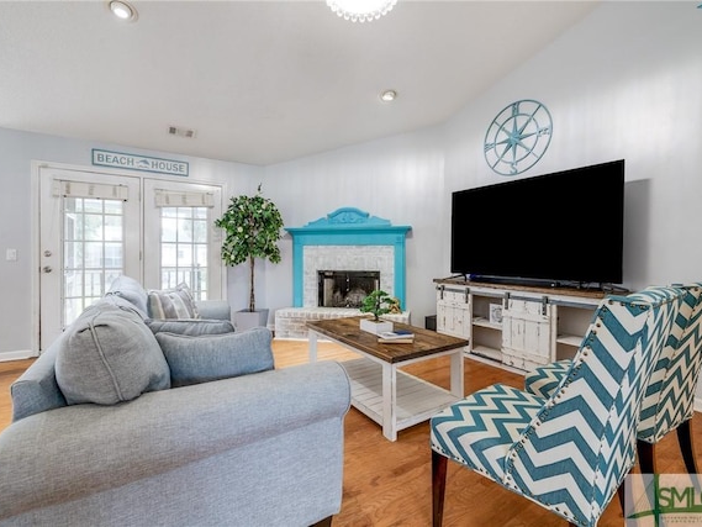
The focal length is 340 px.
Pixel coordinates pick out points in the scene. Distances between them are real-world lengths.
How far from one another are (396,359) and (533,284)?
1.95 metres

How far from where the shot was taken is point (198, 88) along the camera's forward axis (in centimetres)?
307

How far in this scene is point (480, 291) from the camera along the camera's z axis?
341 cm

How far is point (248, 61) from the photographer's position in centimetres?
280

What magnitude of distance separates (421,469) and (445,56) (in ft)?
10.6

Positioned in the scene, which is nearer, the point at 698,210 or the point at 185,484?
the point at 185,484

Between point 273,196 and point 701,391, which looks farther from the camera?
point 273,196

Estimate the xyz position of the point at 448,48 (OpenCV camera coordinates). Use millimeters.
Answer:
(850, -1872, 2940)

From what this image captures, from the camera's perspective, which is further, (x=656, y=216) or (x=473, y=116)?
(x=473, y=116)

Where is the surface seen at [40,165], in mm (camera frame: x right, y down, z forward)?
(-3366, -1059, 3732)

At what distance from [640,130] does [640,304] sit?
2566mm

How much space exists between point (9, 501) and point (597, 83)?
4.05 meters

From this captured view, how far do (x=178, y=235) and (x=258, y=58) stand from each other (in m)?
2.67

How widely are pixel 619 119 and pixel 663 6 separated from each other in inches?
29.9

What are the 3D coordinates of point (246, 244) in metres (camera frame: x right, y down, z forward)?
(-1.36, -0.24, 4.43)

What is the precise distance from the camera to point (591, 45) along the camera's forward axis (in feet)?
9.36

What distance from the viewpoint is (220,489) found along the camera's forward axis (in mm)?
1010

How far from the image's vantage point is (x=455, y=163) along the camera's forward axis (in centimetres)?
406

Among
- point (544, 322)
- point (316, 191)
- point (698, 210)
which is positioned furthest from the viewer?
point (316, 191)

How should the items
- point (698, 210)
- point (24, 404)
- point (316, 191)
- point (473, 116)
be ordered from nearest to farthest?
point (24, 404) < point (698, 210) < point (473, 116) < point (316, 191)

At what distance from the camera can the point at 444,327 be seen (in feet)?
12.4

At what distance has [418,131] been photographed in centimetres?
440

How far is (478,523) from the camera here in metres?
1.39
